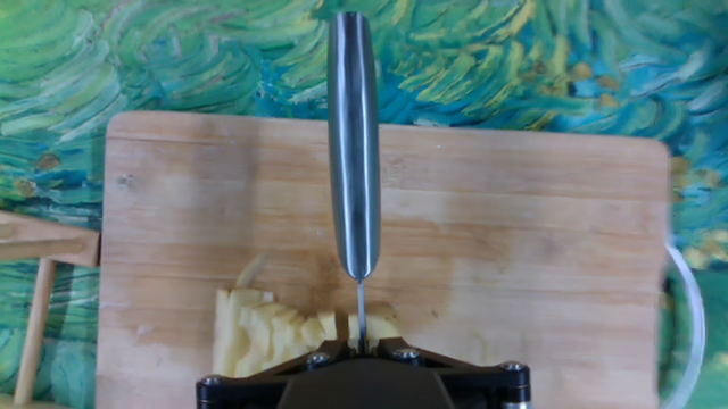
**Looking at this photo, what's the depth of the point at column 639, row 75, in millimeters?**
Around 341 mm.

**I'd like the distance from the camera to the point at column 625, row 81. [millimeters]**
340 mm.

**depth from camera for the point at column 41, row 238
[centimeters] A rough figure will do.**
The camera is 30 cm from the point at column 41, row 238.

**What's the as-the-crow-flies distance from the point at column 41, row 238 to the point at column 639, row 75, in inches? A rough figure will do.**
roughly 15 in

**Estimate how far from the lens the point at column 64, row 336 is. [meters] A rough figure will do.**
0.32 m, roughly.

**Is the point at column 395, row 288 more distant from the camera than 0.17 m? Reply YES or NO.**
YES

